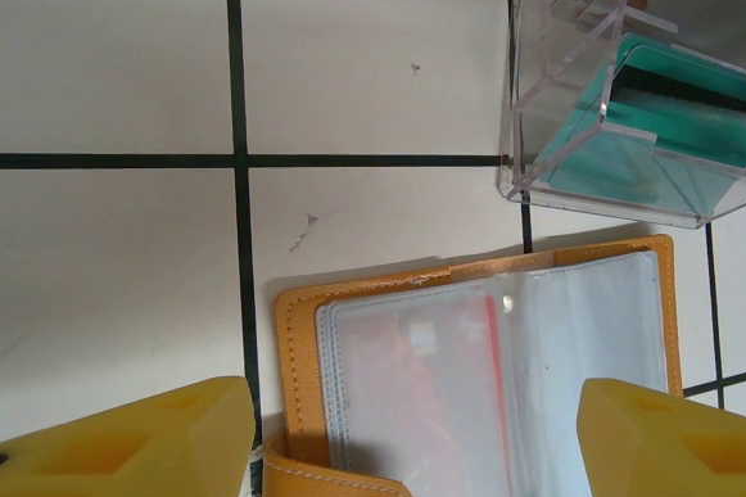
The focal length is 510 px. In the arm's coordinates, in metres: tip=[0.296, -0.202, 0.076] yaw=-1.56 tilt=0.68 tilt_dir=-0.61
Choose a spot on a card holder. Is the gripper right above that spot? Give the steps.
Card holder: pixel (302, 316)
Spot straight below the gripper: (321, 345)
Gap right in the picture ≈ -0.006 m
Gap up in the picture ≈ 0.008 m
Picture right, in the arm's axes = (cos(yaw), sin(yaw)) = (cos(-1.56), sin(-1.56)) = (0.011, -1.000)
Picture up, in the arm's axes = (-sin(yaw), cos(yaw)) = (1.000, 0.011)
Move = gap right * picture right + gap up * picture up = -0.006 * (0.011, -1.000) + 0.008 * (1.000, 0.011) = (0.008, 0.006) m
New position = tip + move = (0.296, -0.202) + (0.008, 0.006) = (0.304, -0.196) m
Length of the move = sqrt(0.008^2 + 0.006^2) = 0.010 m
Lined up (within 0.02 m)? 0.010 < 0.02, so yes
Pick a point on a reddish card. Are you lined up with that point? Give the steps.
Reddish card: pixel (430, 374)
Spot straight below the gripper: (321, 345)
Gap right in the picture ≈ 0.036 m
Gap up in the picture ≈ -0.011 m
Picture right, in the arm's axes = (cos(yaw), sin(yaw)) = (cos(-1.56), sin(-1.56)) = (0.011, -1.000)
Picture up, in the arm's axes = (-sin(yaw), cos(yaw)) = (1.000, 0.011)
Move = gap right * picture right + gap up * picture up = 0.036 * (0.011, -1.000) + (-0.011) * (1.000, 0.011) = (-0.011, -0.036) m
New position = tip + move = (0.296, -0.202) + (-0.011, -0.036) = (0.285, -0.238) m
Length of the move = sqrt((-0.011)^2 + (-0.036)^2) = 0.038 m
Lined up (within 0.02 m)? 0.038 >= 0.02, so no
